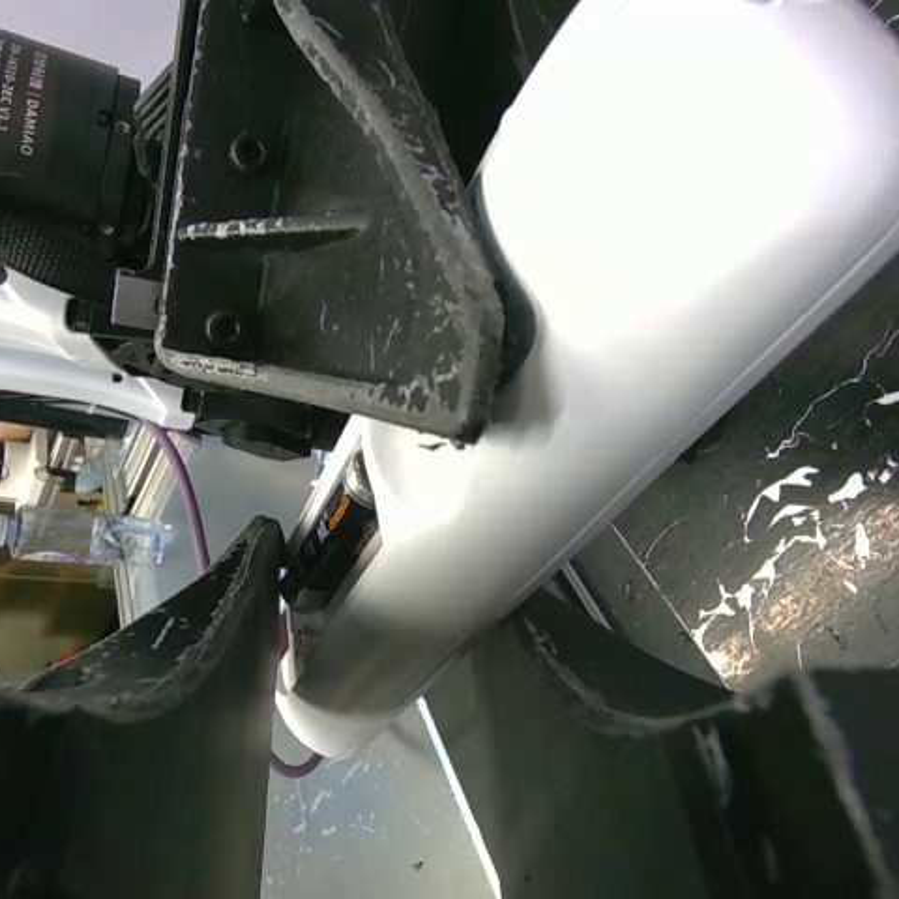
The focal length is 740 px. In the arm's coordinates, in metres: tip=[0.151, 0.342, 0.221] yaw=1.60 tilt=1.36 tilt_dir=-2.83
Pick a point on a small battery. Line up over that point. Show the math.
Small battery: at (341, 532)
Spot straight below the gripper: (847, 624)
Gap right in the picture ≈ 0.027 m (measured in the arm's xy plane; from this camera angle, the point appears left of the landing spot)
Gap up in the picture ≈ -0.006 m (measured in the arm's xy plane; from this camera angle, the point appears above the landing spot)
Picture right, in the arm's axes = (cos(yaw), sin(yaw)) = (cos(1.60), sin(1.60)) = (-0.029, 1.000)
Picture up, in the arm's axes = (-sin(yaw), cos(yaw)) = (-1.000, -0.029)
Move = gap right · picture right + gap up · picture up = 0.027 · (-0.029, 1.000) + (-0.006) · (-1.000, -0.029) = (0.005, 0.027) m
Target = tip + move = (0.151, 0.342) + (0.005, 0.027) = (0.156, 0.369) m
Distance to move = √(0.005² + 0.027²) = 0.027 m
Already lined up (within 0.02 m)? 0.027 ≥ 0.02, so no
